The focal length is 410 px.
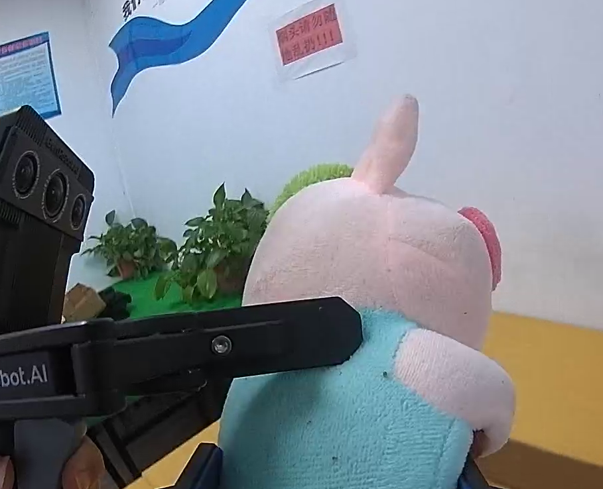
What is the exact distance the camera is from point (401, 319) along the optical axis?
10.5 cm

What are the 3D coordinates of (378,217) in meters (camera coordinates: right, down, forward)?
(0.022, -0.008, 0.119)

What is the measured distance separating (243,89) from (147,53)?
0.723m

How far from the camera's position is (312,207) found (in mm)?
127

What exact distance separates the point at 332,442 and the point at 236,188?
4.769 feet

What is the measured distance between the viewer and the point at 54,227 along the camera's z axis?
133 mm

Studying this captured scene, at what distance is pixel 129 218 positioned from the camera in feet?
7.412

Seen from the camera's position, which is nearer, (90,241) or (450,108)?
(450,108)

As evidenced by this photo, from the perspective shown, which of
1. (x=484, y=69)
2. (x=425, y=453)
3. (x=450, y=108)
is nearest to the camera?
(x=425, y=453)

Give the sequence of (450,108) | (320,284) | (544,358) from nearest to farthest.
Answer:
(320,284) < (544,358) < (450,108)

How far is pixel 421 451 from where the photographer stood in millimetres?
83

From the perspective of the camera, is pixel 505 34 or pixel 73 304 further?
pixel 73 304

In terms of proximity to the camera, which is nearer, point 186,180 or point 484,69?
point 484,69

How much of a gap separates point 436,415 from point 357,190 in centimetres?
7.1

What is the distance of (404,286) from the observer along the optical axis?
0.110 metres

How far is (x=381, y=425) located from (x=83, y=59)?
2627mm

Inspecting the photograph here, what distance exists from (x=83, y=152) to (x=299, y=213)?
2.385m

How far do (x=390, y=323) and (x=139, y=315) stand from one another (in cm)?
148.6

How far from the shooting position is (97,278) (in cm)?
212.9

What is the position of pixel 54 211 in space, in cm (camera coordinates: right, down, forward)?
(-9.2, -1.7, 13.3)

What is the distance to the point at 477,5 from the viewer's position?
70.8cm

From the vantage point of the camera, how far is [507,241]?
83.7 centimetres

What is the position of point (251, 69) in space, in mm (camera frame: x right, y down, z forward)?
(-167, -581, 1242)
